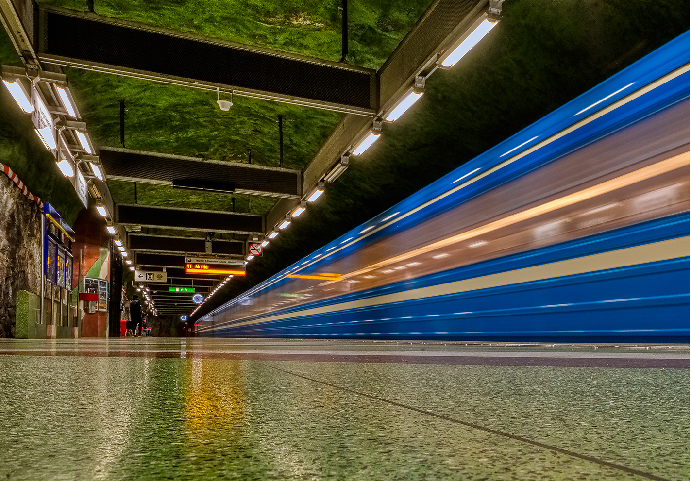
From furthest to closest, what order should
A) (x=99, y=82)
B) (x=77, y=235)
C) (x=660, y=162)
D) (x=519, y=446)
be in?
(x=77, y=235) > (x=99, y=82) > (x=660, y=162) > (x=519, y=446)

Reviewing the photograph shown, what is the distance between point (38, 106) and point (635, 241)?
7.29 metres

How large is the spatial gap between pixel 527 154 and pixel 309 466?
4.92m

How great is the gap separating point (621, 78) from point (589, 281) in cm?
171

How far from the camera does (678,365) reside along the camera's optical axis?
2.30 meters

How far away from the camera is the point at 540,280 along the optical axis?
4.73 meters

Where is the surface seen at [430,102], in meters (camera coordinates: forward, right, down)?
(7.98, 1.39, -2.28)

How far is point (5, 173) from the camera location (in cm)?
1032

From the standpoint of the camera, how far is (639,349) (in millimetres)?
4035

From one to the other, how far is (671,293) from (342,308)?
6966 millimetres

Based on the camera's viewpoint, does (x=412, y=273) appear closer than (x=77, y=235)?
Yes

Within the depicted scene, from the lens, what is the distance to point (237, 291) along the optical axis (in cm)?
3316

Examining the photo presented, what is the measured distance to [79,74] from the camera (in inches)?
319

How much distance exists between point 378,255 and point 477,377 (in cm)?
658

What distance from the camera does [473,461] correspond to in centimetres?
67

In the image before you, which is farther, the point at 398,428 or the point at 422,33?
the point at 422,33

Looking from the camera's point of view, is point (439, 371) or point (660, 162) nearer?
point (439, 371)

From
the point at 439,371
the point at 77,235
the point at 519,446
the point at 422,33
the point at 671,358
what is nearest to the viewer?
the point at 519,446

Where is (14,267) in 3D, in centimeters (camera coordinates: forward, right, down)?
(1145, -780, 63)

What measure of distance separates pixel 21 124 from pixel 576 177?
9.67m

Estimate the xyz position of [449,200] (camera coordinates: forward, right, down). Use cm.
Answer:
(628, 135, -53)

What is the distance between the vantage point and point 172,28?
6.40 metres

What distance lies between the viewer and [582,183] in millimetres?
4309
